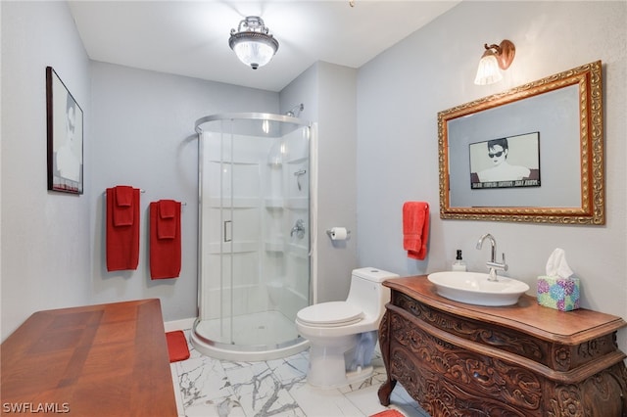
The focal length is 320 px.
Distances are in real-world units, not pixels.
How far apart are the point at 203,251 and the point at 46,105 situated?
1.82m

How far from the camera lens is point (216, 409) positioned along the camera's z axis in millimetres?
1933

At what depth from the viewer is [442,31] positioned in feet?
7.11

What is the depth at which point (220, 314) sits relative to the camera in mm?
2895

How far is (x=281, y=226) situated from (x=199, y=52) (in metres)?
1.63

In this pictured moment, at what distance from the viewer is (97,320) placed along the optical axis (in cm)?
130

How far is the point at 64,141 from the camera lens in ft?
5.98

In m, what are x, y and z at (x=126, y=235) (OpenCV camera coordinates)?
(-1.68, 0.24, 2.90)

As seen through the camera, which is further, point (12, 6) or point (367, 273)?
point (367, 273)

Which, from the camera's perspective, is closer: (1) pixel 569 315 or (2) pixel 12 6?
(2) pixel 12 6

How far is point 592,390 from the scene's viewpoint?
1189 millimetres

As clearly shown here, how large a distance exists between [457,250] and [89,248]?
291cm

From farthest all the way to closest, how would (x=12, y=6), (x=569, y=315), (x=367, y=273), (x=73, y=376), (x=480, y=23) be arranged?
(x=367, y=273) > (x=480, y=23) > (x=569, y=315) > (x=12, y=6) > (x=73, y=376)

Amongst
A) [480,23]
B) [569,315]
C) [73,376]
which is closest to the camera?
[73,376]

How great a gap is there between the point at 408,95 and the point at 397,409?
2143 millimetres

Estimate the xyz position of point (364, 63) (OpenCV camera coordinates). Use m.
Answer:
(0.46, -1.31, 2.90)

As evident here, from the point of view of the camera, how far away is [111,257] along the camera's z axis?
2.84 meters

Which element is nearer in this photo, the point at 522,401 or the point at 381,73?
the point at 522,401

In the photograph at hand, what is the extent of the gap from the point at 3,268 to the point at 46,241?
0.50 metres

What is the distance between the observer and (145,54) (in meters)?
2.75

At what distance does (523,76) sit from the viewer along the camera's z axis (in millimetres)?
1711

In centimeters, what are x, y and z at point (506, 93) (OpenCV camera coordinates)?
(106, -63, 177)

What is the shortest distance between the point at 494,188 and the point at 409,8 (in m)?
1.28
